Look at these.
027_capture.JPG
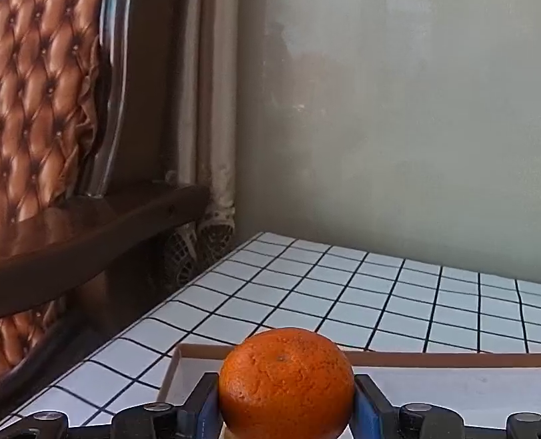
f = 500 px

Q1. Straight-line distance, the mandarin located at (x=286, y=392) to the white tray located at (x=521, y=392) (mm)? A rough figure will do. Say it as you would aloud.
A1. two hundred sixty-one millimetres

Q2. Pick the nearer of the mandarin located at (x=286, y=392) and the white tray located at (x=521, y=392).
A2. the mandarin

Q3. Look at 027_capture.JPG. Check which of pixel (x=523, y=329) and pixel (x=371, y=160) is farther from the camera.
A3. pixel (x=371, y=160)

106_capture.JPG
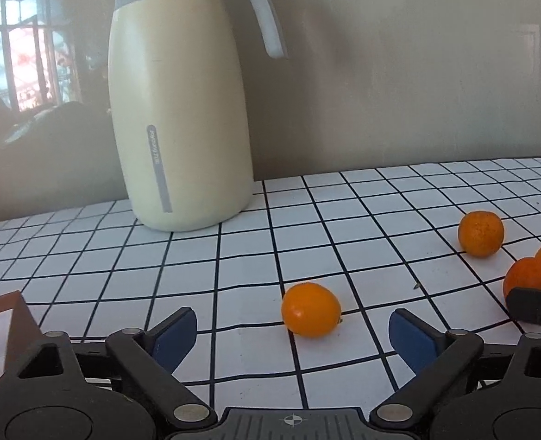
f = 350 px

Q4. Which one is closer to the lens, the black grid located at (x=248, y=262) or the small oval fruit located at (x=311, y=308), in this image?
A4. the small oval fruit

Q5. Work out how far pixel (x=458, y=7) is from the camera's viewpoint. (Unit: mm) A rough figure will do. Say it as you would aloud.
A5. three hundred sixty-two millimetres

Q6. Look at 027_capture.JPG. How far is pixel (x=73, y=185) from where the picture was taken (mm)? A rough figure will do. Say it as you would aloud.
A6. five hundred forty-five millimetres

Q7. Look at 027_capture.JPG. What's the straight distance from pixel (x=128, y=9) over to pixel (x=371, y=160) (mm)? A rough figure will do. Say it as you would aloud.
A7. three hundred fifty-five millimetres

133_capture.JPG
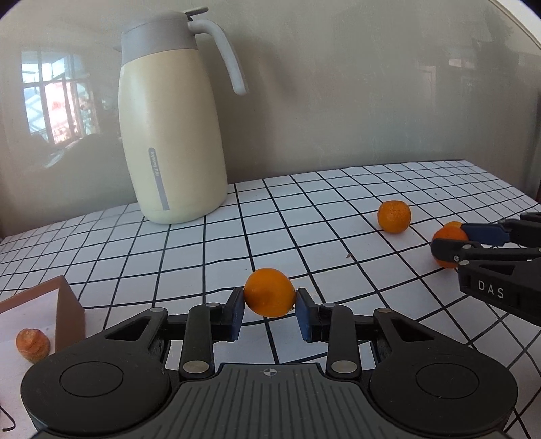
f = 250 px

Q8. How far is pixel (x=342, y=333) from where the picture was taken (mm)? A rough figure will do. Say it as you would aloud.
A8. eighty millimetres

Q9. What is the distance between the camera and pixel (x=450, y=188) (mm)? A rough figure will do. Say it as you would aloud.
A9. three hundred fifty millimetres

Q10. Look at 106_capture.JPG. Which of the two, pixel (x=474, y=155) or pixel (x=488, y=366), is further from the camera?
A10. pixel (x=474, y=155)

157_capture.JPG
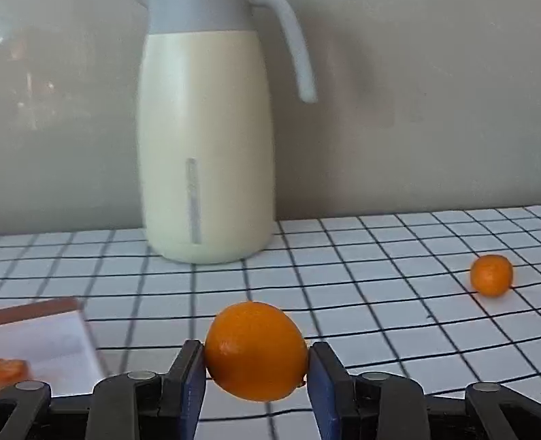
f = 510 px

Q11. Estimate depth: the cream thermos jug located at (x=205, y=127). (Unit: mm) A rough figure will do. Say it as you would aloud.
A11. four hundred thirty-eight millimetres

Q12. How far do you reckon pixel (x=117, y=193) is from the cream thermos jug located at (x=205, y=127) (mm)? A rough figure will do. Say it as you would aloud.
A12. two hundred six millimetres

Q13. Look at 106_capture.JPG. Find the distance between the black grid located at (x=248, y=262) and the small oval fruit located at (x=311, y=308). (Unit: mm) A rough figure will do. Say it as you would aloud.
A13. ninety-seven millimetres

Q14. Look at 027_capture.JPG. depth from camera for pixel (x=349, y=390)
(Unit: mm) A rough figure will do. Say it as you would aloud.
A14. one hundred twenty-nine millimetres

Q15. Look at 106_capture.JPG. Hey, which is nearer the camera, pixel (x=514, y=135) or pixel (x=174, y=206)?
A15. pixel (x=174, y=206)

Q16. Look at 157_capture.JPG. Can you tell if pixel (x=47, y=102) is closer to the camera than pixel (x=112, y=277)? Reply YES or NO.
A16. NO

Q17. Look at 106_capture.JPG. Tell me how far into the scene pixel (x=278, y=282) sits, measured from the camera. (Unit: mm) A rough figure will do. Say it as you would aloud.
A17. two hundred forty-four millimetres

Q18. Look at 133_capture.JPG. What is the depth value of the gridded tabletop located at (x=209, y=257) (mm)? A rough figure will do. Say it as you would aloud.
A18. two hundred fifty-two millimetres

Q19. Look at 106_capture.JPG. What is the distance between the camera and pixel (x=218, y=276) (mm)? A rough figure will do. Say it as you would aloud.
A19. two hundred fifty-seven millimetres

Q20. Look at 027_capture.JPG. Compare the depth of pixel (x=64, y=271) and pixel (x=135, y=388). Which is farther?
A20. pixel (x=64, y=271)

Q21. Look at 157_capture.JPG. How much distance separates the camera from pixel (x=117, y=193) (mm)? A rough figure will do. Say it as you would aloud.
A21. five hundred ninety-three millimetres

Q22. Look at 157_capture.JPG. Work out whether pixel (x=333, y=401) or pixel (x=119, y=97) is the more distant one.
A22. pixel (x=119, y=97)

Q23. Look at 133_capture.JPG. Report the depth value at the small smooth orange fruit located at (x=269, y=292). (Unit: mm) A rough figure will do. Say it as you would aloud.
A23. one hundred forty millimetres

